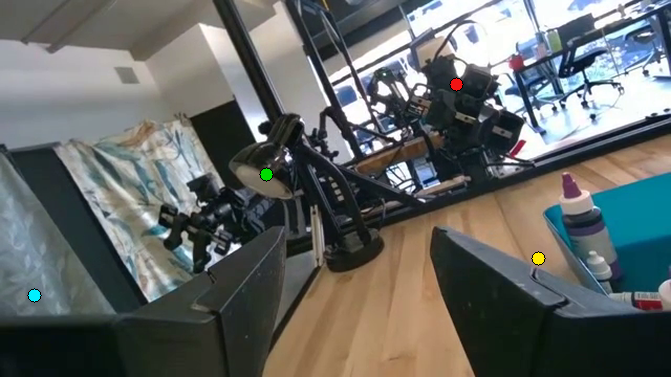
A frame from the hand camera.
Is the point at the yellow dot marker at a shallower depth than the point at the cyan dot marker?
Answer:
yes
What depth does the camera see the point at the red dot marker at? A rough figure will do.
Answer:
0.61 m
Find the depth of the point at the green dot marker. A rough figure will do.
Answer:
0.62 m
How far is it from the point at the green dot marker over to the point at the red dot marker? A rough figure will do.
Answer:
0.37 m
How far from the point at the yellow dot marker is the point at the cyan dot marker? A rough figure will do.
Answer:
2.36 m
